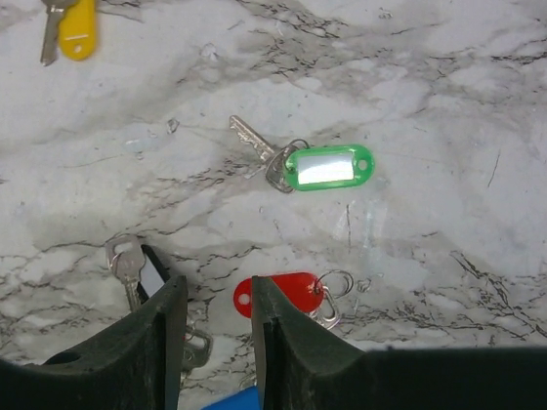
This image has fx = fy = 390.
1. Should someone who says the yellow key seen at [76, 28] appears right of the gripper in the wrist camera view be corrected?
Yes.
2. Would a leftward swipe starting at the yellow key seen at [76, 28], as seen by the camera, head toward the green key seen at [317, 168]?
No.
